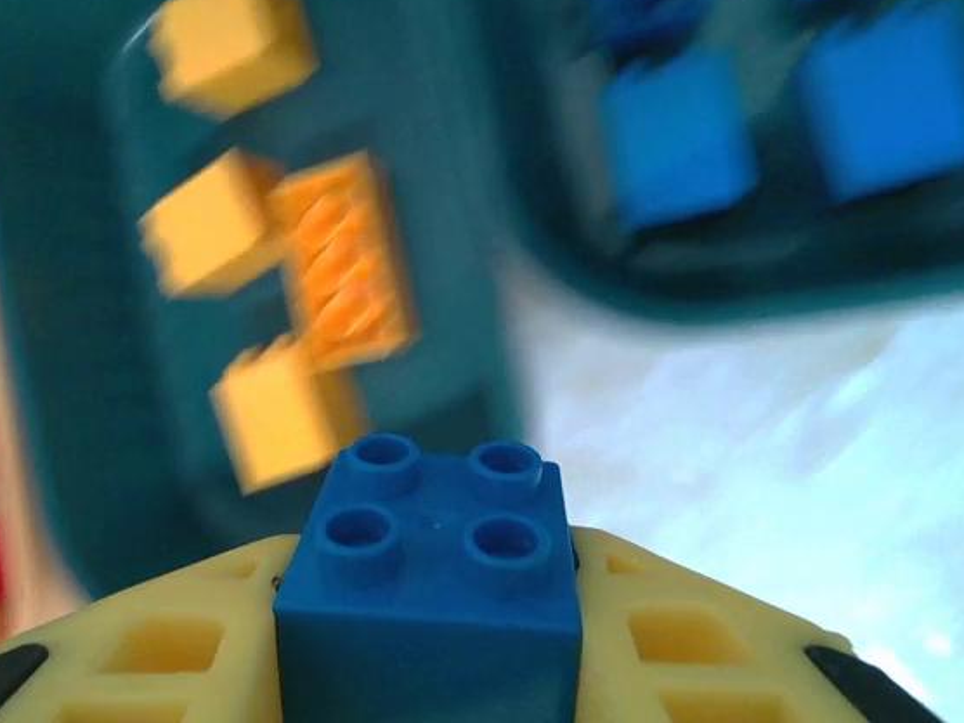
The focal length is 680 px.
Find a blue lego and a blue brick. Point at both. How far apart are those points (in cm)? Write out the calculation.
Blue lego: at (886, 89), depth ~ 17.0 cm
Blue brick: at (425, 605), depth ~ 7.1 cm
Difference across the image ~ 14.6 cm
Depth difference = 17.0 - 7.1 = 9.9 cm
Total distance = sqrt(difference across the image**2 + depth difference**2) = sqrt(14.6**2 + 9.9**2) = 17.6 cm
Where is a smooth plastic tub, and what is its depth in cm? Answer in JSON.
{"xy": [78, 146], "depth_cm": 26.3}
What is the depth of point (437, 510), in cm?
8.3
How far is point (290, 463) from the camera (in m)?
0.225
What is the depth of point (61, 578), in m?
0.219
